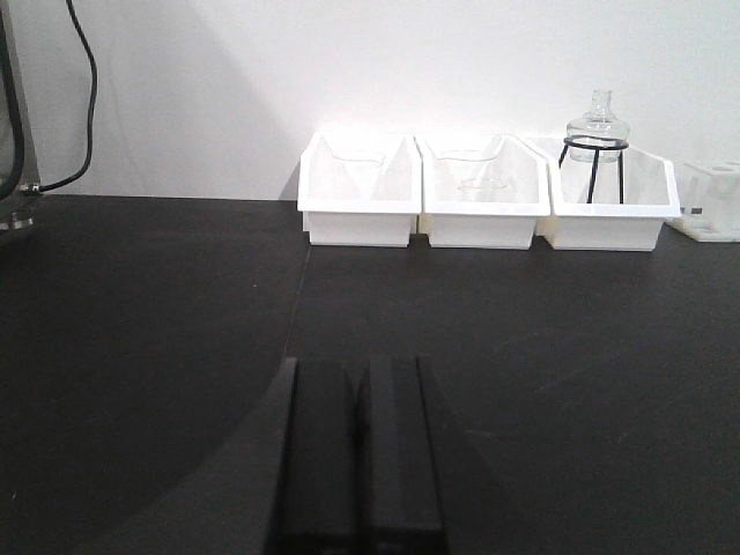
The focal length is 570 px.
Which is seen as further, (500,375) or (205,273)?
(205,273)

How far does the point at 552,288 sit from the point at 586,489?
307mm

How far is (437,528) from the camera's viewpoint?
0.230 feet

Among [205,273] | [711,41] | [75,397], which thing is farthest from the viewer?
[711,41]

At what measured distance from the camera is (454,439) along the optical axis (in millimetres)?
91

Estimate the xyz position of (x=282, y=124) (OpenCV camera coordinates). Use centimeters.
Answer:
(-11.7, -20.1, 90.1)

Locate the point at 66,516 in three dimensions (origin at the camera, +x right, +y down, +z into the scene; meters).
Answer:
(-0.166, 0.152, 0.330)

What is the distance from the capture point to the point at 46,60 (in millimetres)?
858

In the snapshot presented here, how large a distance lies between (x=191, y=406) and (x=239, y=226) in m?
0.413

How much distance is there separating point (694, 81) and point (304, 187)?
24.29 inches

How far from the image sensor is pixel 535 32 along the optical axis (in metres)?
0.846

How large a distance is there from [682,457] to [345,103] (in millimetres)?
666

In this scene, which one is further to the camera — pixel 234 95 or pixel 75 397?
pixel 234 95

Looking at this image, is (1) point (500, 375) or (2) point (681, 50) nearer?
(1) point (500, 375)

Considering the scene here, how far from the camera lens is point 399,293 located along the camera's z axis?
61.7cm

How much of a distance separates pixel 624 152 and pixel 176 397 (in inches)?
27.53

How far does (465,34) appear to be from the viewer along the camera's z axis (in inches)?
33.34

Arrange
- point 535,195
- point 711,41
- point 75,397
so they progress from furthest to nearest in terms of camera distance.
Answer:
point 711,41, point 535,195, point 75,397

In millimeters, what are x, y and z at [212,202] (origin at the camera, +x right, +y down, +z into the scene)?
(-230, -78, 911)

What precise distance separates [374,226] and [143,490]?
1.470 ft

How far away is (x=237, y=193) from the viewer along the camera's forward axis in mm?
942

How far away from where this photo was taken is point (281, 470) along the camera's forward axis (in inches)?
3.18

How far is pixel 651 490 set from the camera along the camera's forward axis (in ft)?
1.176
